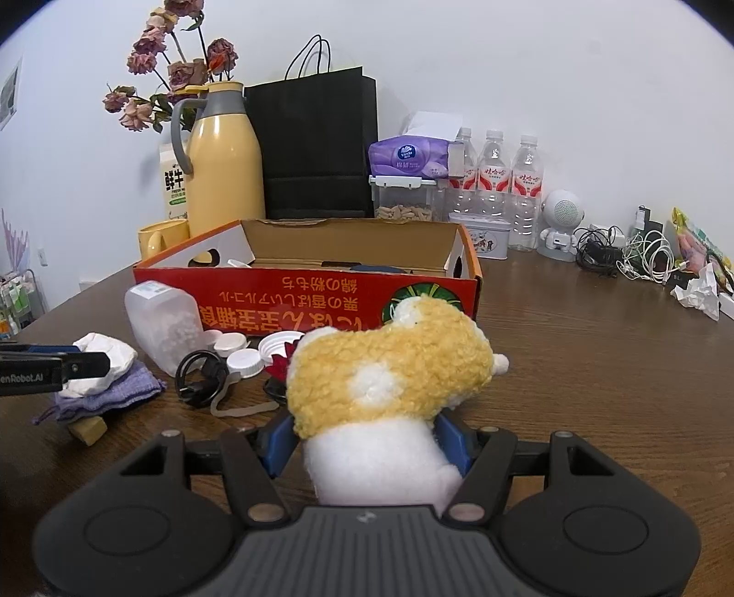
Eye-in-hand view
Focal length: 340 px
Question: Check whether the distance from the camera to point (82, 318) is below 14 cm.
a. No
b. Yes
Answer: a

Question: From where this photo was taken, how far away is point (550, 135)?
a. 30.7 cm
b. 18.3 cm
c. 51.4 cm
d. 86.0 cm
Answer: c

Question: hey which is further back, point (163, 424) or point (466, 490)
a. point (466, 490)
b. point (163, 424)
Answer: b

